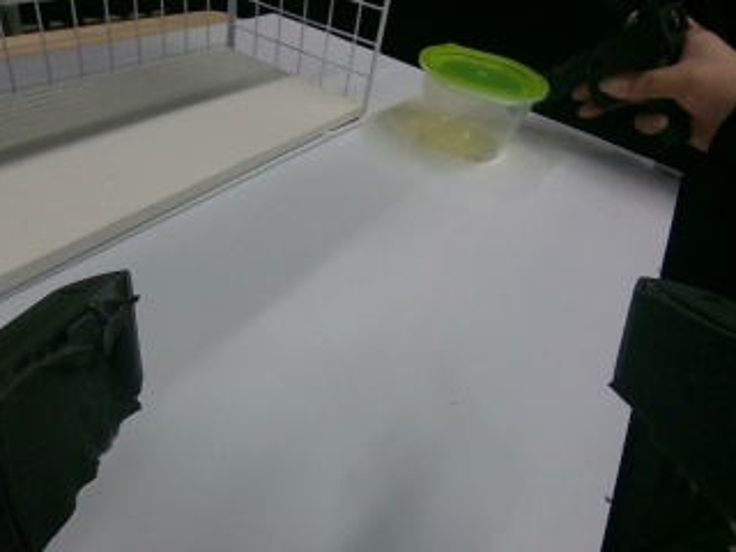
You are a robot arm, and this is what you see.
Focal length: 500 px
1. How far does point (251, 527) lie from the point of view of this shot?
162 mm
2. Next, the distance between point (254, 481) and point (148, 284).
112 mm
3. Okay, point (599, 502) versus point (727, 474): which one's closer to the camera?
point (727, 474)
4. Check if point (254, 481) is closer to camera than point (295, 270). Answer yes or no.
yes
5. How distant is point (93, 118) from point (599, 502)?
348 mm
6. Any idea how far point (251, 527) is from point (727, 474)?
139 mm
